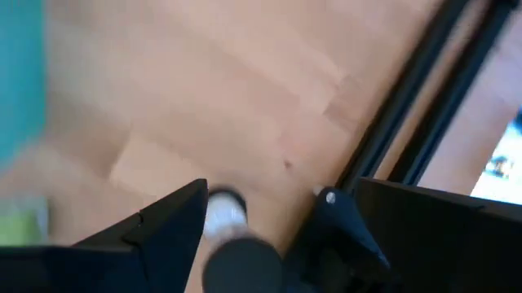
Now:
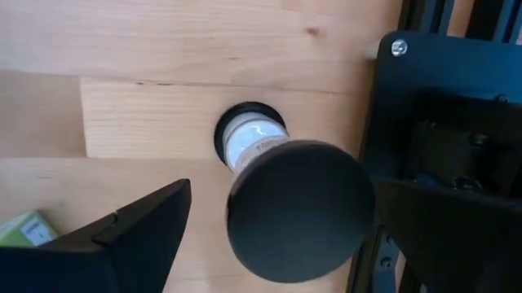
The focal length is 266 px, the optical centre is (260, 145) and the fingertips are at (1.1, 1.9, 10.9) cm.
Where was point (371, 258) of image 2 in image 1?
out of view
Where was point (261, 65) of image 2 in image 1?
[250, 171]
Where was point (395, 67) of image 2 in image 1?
[325, 209]
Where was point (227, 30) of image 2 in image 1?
[239, 143]
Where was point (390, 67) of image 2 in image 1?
[322, 208]
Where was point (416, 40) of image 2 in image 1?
[341, 198]
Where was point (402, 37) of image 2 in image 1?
[334, 192]
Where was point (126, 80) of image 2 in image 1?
[162, 146]
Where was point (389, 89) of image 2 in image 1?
[317, 220]
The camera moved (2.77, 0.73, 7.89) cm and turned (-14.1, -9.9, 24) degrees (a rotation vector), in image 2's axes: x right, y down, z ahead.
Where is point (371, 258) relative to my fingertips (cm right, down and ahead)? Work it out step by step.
Match in image 1: out of view, so can't triangulate
Depth by eye ≈ 19.8 cm
Right of the camera ≈ 8.4 cm
Down from the camera ≈ 8.5 cm
Offset = (right, down, depth) - fingertips = (8.4, 8.5, 19.8) - (1.1, 1.9, 10.9) = (7.3, 6.6, 8.9) cm
If I closed now, would that point be between the fingertips? no
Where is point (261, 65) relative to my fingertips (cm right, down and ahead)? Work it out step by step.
Match in image 1: (250, 171)
Lens distortion: small
Without the rotation = (250, 171) rotated by (14.1, 9.9, -24) degrees = (293, 99)
Parallax in y = 99 - 65 = 34 px
Pixels from centre = 99 - 145 = -46 px
Depth = (focal length · move down - pixels from centre · move ahead) / parallax = (266 · 0.73 - (-46) · 7.89) / 34 = (194.18 - (-362.94)) / 34 = 557.12 / 34 = 16.4 cm
Right of the camera = (x - centre x) · depth / focal length = (261 - 260) · 16.4 / 266 = 0.1 cm
Down from the camera = (y - centre y) · depth / focal length = (65 - 145) · 16.4 / 266 = -4.9 cm
Offset = (right, down, depth) - fingertips = (0.1, -4.9, 16.4) - (1.1, 1.9, 10.9) = (-1.0, -6.8, 5.5) cm
If I closed now, would that point be between the fingertips? no
